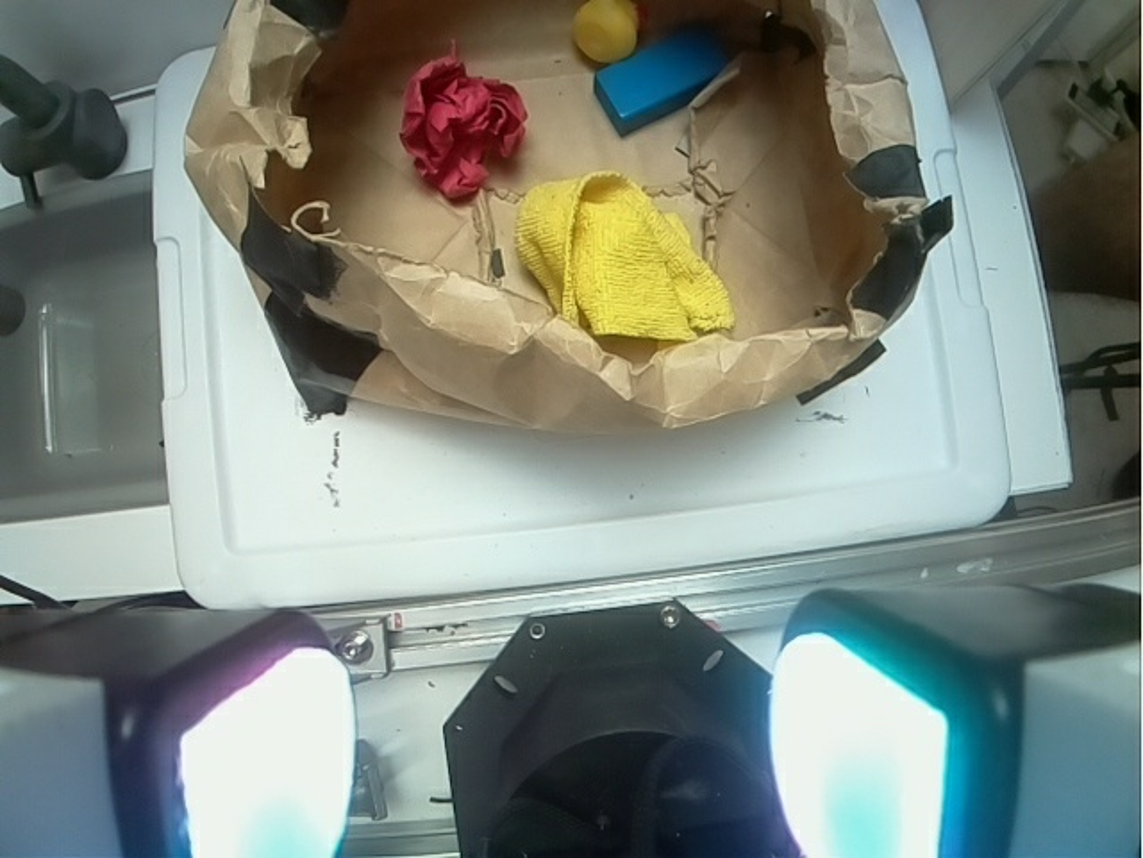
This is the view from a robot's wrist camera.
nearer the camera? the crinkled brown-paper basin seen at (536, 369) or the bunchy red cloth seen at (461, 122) I'd say the crinkled brown-paper basin.
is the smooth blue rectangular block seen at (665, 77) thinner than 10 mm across No
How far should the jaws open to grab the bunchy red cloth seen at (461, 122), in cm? Something like 5.2 cm.
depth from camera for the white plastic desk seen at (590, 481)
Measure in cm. 28.3 cm or so.
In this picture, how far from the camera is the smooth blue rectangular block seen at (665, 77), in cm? Around 27.6 cm.
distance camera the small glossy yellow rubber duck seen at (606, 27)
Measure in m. Looks like 0.265 m.
